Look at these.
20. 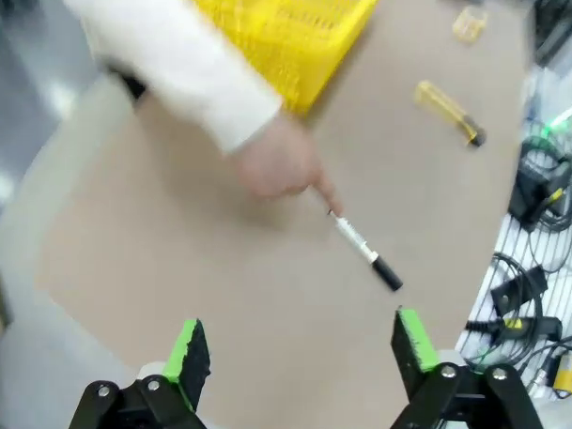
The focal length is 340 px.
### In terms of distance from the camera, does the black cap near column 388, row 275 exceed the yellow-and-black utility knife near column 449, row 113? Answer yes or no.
No.

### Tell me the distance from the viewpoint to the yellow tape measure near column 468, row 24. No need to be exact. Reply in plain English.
I'd estimate 57 cm.

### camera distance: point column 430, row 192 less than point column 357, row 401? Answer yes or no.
No.

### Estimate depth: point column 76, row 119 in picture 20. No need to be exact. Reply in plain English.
146 cm.

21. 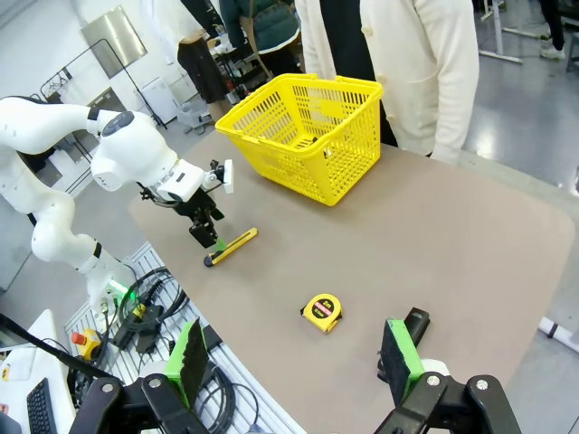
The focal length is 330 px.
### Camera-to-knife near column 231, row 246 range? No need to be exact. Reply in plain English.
Somewhere near 74 cm.

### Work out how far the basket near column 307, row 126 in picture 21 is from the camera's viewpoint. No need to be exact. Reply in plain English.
The depth is 89 cm.

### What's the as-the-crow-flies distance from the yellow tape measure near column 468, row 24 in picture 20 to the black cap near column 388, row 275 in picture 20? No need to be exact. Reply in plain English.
Around 57 cm.

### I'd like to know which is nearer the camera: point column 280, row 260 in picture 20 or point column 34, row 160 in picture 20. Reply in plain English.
Going with point column 280, row 260 in picture 20.

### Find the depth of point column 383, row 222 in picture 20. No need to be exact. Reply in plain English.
Around 45 cm.

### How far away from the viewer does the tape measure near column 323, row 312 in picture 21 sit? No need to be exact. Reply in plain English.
Maybe 53 cm.

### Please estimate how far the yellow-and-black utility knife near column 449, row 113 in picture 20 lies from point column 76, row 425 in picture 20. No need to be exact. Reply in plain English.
It's about 59 cm.

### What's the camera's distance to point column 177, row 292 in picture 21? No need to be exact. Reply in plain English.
It's about 89 cm away.

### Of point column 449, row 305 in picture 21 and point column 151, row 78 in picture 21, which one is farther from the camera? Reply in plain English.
I'd go with point column 151, row 78 in picture 21.

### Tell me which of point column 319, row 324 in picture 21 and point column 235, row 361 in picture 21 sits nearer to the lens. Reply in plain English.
Point column 319, row 324 in picture 21, I think.

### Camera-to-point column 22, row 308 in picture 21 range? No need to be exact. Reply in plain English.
Close to 270 cm.

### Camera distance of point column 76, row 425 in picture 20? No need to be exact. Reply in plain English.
Point column 76, row 425 in picture 20 sits about 7 cm away.

